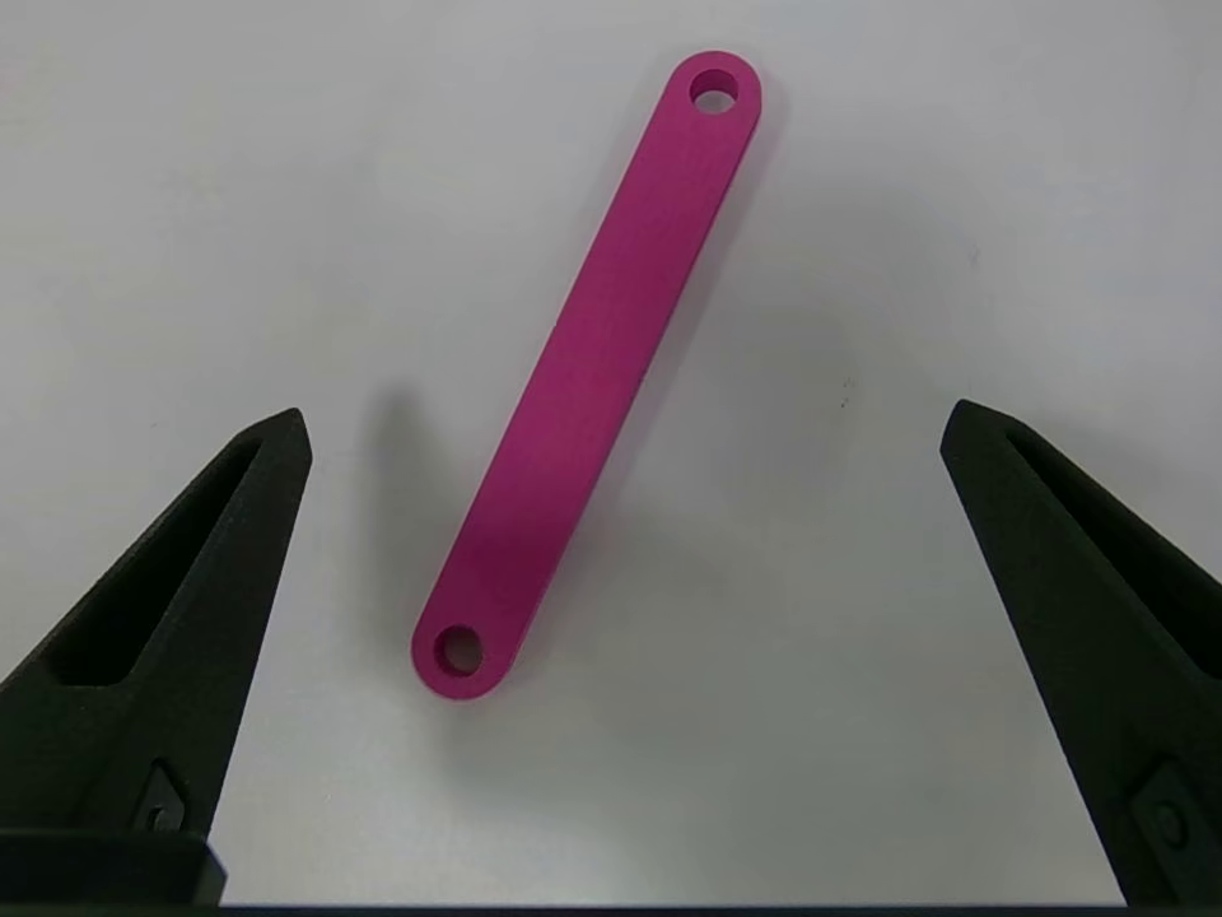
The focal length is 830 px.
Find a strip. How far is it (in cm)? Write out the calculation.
Location: (581, 381)
Endpoints: (441, 696), (736, 55)
Size in the image = √((736 - 441)² + (696 - 55)²) = 706 px
Actual size ≈ 13.0 cm
Distance from the camera = focal length × actual size / size in the image = 830 × 13.0 / 706 = 15.3 cm
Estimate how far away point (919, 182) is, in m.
0.156
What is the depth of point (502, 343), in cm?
16.0
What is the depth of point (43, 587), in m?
0.163
